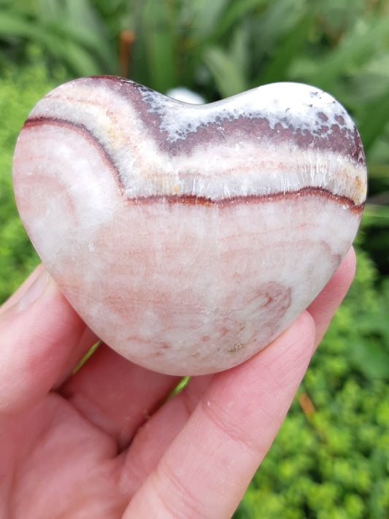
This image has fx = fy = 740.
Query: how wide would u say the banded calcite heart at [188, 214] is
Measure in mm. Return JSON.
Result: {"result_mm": 67}
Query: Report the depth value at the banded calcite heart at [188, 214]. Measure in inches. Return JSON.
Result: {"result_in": 5.6}
